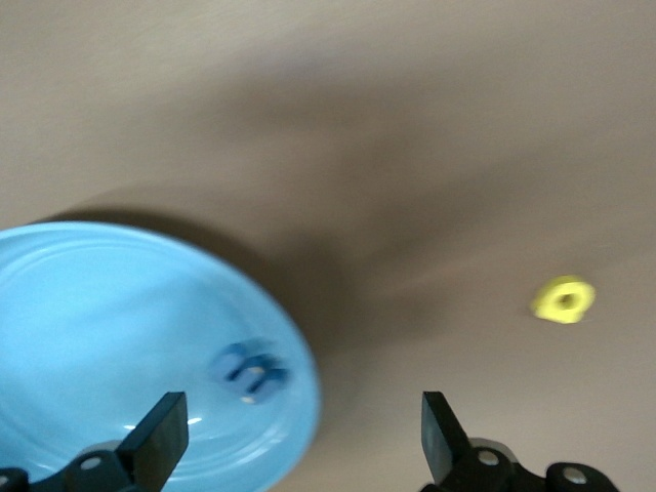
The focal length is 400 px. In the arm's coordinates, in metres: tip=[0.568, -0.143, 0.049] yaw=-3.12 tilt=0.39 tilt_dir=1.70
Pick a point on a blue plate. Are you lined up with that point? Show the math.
Blue plate: pixel (119, 317)
Spot straight below the gripper: (306, 350)
Gap right in the picture ≈ -0.094 m
Gap up in the picture ≈ 0.011 m
Picture right, in the arm's axes = (cos(yaw), sin(yaw)) = (cos(-3.12), sin(-3.12)) = (-1.000, -0.022)
Picture up, in the arm's axes = (-sin(yaw), cos(yaw)) = (0.022, -1.000)
Move = gap right × picture right + gap up × picture up = -0.094 × (-1.000, -0.022) + 0.011 × (0.022, -1.000) = (0.094, -0.009) m
Target = tip + move = (0.568, -0.143) + (0.094, -0.009) = (0.662, -0.152) m
Distance to move = √(0.094² + (-0.009)²) = 0.094 m
Lined up (within 0.02 m)? 0.094 ≥ 0.02, so no
